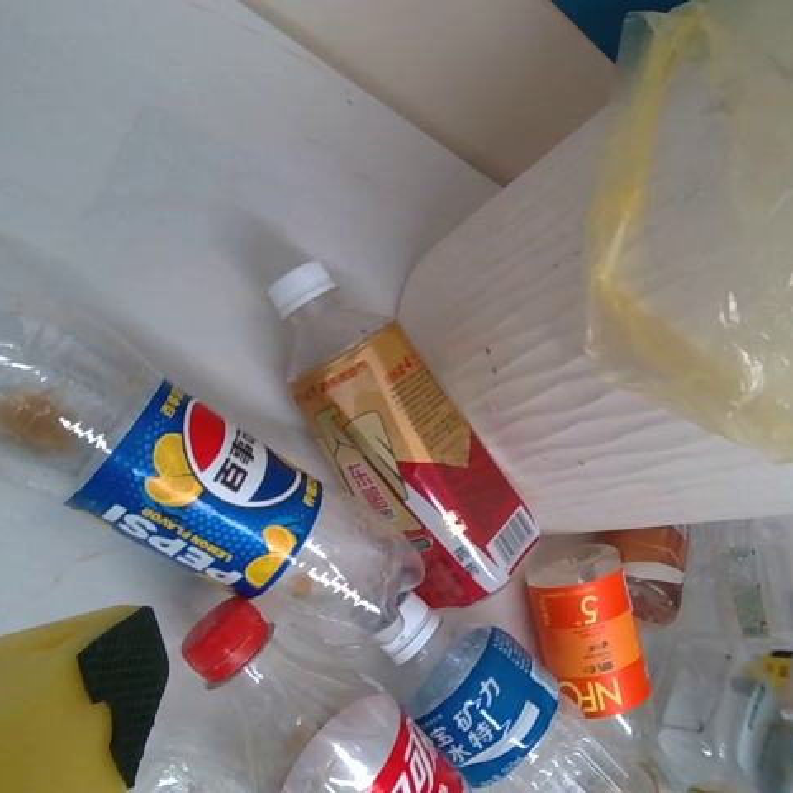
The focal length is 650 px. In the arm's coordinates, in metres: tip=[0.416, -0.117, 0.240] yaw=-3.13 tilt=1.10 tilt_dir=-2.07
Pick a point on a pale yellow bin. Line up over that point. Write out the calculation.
Pale yellow bin: pixel (770, 248)
Spot straight below the gripper: (76, 675)
Gap right in the image ≈ 0.116 m
Gap up in the image ≈ 0.124 m
Image right, in the arm's axes = (cos(yaw), sin(yaw)) = (cos(-3.13), sin(-3.13)) = (-1.000, -0.012)
Image up, in the arm's axes = (-sin(yaw), cos(yaw)) = (0.012, -1.000)
Move = gap right * image right + gap up * image up = 0.116 * (-1.000, -0.012) + 0.124 * (0.012, -1.000) = (-0.115, -0.125) m
Goal = tip + move = (0.416, -0.117) + (-0.115, -0.125) = (0.301, -0.242) m
Distance to move = sqrt((-0.115)^2 + (-0.125)^2) = 0.170 m
Lined up already (within 0.02 m)? 0.170 >= 0.02, so no
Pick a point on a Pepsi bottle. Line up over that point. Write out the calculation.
Pepsi bottle: pixel (192, 496)
Spot straight below the gripper: (76, 675)
Gap right in the image ≈ 0.010 m
Gap up in the image ≈ 0.058 m
Image right, in the arm's axes = (cos(yaw), sin(yaw)) = (cos(-3.13), sin(-3.13)) = (-1.000, -0.012)
Image up, in the arm's axes = (-sin(yaw), cos(yaw)) = (0.012, -1.000)
Move = gap right * image right + gap up * image up = 0.010 * (-1.000, -0.012) + 0.058 * (0.012, -1.000) = (-0.009, -0.058) m
Goal = tip + move = (0.416, -0.117) + (-0.009, -0.058) = (0.407, -0.175) m
Distance to move = sqrt((-0.009)^2 + (-0.058)^2) = 0.059 m
Lined up already (within 0.02 m)? 0.059 >= 0.02, so no
